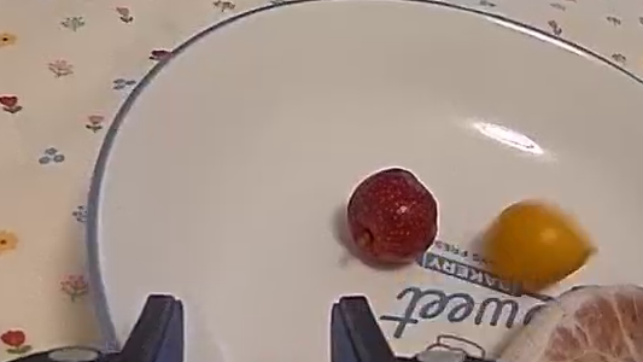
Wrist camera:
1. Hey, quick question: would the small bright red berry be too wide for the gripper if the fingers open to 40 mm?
no
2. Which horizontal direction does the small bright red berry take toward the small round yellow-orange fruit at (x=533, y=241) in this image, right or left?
right
